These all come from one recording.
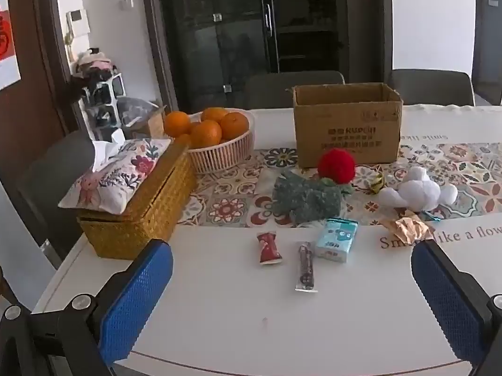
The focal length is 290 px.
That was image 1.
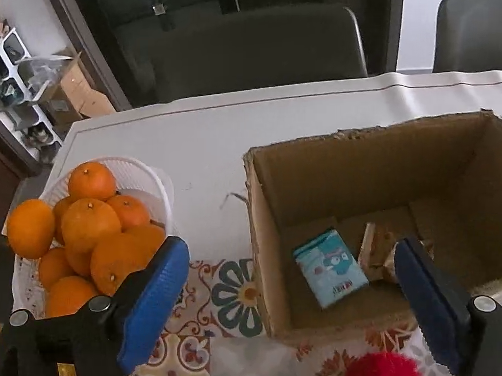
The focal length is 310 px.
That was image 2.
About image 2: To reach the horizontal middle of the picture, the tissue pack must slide left.
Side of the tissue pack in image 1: right.
